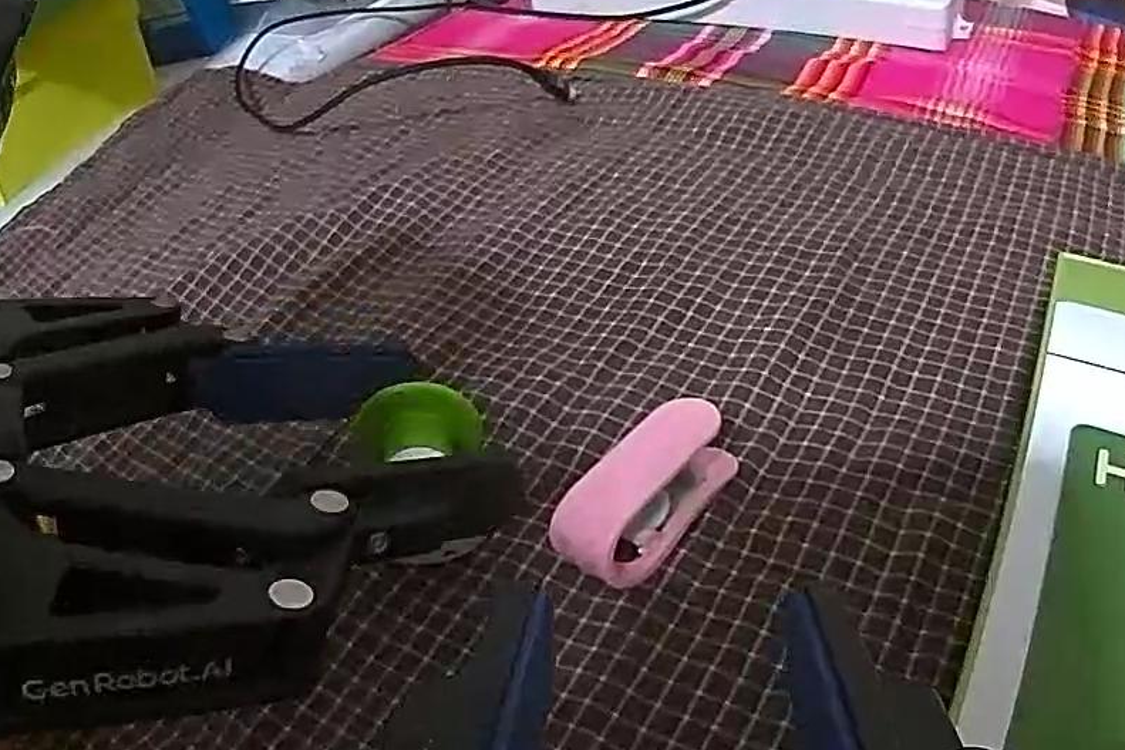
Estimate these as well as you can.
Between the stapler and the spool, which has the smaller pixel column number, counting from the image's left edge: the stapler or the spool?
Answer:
The spool
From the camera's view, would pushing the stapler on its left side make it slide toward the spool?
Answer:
No
